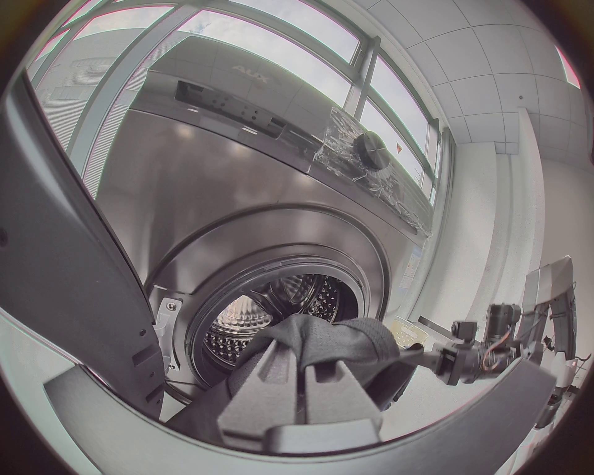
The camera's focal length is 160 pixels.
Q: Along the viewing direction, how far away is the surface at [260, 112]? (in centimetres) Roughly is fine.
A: About 14 cm from the camera.
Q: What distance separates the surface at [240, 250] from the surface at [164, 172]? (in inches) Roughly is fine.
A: About 4 in.
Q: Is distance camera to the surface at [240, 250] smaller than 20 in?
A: yes
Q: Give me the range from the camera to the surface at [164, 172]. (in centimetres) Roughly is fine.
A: Close to 12 cm.
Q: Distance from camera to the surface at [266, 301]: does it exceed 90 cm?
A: no
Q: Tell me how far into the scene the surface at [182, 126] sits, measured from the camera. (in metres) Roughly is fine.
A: It's roughly 0.11 m from the lens.
